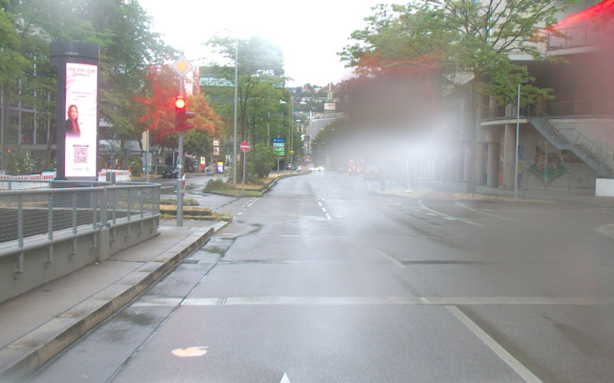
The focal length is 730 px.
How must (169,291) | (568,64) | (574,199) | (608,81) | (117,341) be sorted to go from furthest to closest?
(608,81)
(568,64)
(574,199)
(169,291)
(117,341)

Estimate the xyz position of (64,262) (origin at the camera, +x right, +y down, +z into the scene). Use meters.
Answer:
(-3.22, 0.90, 9.74)

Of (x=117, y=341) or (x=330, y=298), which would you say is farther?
(x=330, y=298)

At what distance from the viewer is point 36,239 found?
865cm

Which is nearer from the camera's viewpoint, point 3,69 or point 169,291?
point 169,291

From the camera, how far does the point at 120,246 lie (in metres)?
12.8

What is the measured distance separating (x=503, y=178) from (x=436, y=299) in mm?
49910

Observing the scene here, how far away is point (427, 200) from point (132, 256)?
91.8 ft

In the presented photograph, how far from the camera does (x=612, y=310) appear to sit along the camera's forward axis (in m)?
8.27

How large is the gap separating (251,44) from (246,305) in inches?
1812

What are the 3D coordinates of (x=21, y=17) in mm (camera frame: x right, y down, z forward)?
(-16191, -9434, 41643)

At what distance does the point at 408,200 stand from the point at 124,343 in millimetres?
32247

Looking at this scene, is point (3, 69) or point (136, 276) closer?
point (136, 276)

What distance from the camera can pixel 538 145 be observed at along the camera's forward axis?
50.7m

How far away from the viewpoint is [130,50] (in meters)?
70.0

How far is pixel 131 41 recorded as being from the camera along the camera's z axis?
256ft

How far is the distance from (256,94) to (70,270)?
45.2 metres

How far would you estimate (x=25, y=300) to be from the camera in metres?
7.97

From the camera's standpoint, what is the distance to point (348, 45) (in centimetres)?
4973

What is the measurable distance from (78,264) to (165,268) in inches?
58.5

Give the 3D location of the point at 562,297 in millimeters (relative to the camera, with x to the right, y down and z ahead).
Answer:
(3204, 1271, 9159)

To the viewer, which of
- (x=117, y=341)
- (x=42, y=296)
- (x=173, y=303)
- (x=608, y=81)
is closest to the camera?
(x=117, y=341)

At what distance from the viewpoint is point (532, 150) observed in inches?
2020
